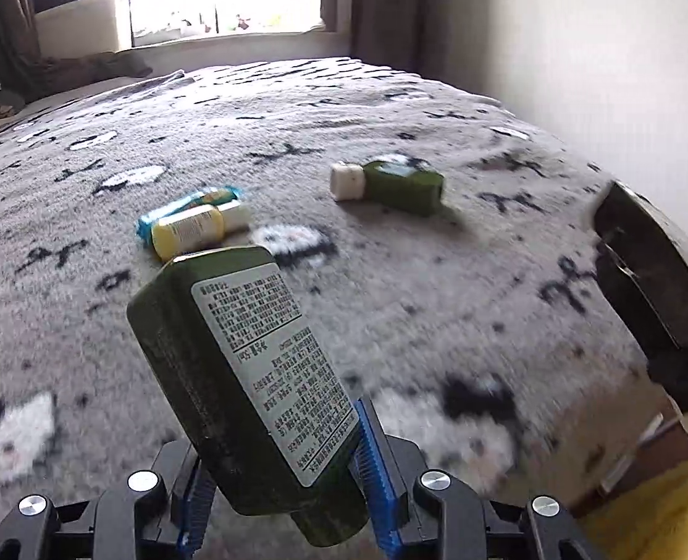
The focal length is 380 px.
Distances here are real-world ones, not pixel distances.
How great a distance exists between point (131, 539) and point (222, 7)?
2569mm

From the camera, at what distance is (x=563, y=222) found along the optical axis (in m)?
0.367

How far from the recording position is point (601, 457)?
0.184 m

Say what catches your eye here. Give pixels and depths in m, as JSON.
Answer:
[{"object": "bedspread", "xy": [445, 428], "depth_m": 0.178}]

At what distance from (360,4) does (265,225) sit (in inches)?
65.73

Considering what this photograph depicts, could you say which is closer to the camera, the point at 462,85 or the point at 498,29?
the point at 498,29

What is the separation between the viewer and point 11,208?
1.167 feet

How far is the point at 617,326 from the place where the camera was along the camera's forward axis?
244 millimetres

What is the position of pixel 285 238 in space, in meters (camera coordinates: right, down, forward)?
(-0.047, -0.034, 0.301)

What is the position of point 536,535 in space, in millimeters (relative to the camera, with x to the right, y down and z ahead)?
(41, 49, 56)

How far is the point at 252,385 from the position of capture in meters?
0.074

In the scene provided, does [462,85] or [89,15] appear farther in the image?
[462,85]

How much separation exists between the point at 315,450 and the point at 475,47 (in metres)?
1.928

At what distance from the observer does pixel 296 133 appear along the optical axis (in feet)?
1.663

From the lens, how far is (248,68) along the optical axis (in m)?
1.122

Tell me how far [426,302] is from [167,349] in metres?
0.199

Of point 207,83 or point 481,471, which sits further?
point 207,83

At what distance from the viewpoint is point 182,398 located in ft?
0.241
